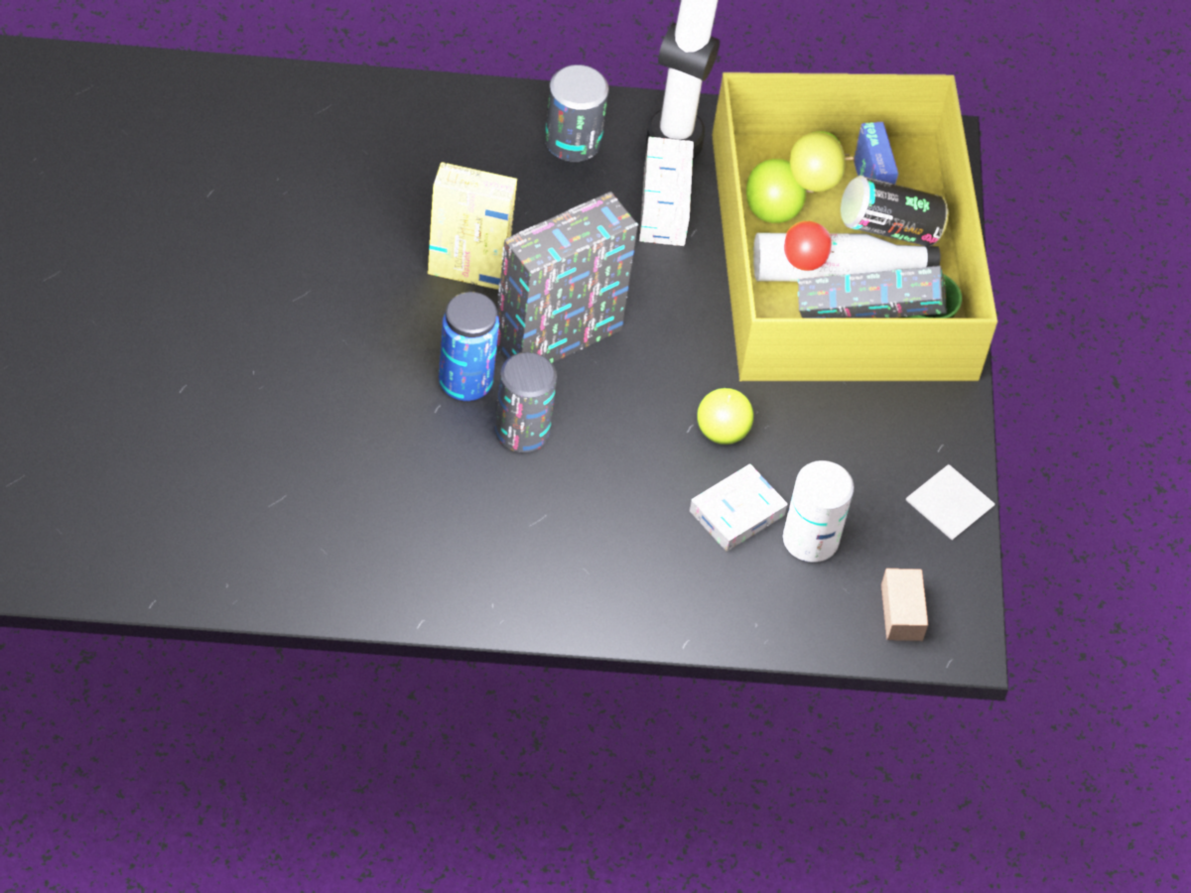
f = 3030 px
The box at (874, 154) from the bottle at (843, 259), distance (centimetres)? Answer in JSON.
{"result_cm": 17}
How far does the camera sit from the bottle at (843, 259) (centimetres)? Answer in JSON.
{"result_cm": 380}
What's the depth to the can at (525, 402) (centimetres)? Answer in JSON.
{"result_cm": 356}
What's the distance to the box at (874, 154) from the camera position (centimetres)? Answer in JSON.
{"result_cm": 388}
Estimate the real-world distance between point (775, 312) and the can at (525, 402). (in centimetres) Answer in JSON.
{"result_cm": 41}
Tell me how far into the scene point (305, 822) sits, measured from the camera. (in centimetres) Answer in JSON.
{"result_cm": 408}
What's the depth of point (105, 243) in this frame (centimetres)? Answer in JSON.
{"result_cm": 378}
